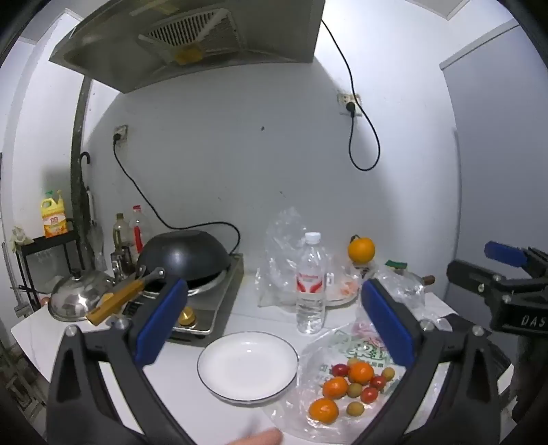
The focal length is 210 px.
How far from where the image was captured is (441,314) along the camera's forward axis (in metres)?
0.376

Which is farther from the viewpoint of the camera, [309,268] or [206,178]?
[206,178]

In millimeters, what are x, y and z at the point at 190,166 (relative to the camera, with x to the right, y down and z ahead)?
(-308, -207, 738)

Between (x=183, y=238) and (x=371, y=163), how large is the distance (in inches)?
26.99

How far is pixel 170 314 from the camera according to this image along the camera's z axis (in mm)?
85

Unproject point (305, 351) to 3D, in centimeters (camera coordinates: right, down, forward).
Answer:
(5.5, 21.5, 29.6)

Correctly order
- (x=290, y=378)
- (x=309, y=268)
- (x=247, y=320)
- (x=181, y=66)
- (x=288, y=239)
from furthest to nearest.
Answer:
(x=181, y=66), (x=288, y=239), (x=247, y=320), (x=309, y=268), (x=290, y=378)

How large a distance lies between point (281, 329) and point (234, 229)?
42.3cm

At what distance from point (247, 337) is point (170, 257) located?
0.282 meters

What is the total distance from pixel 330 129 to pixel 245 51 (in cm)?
46.3

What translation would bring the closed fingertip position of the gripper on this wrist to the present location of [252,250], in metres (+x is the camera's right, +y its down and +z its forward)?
(-0.072, 0.072, 0.644)

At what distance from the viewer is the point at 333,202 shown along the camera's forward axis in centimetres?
73.0

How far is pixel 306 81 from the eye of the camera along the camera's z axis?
2.177 feet

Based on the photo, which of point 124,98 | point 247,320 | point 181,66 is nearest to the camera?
point 247,320

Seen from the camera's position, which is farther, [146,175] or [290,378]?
[146,175]

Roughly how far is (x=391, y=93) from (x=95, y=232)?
1.490 metres

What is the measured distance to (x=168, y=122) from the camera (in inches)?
28.12

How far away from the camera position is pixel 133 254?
67.9cm

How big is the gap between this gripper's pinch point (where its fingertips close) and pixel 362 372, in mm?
275

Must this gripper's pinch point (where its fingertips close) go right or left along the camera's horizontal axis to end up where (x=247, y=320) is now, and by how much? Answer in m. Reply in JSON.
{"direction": "left", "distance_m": 0.061}

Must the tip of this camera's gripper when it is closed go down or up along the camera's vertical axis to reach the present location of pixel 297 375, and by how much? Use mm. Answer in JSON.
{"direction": "down", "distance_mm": 203}

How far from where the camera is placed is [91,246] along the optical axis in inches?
29.93

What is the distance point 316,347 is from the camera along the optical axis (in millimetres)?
322

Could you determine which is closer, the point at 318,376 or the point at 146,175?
the point at 318,376

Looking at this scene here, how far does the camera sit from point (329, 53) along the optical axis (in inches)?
24.91

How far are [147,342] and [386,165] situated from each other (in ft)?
2.755

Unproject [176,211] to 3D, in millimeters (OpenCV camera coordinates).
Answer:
(-378, -40, 767)
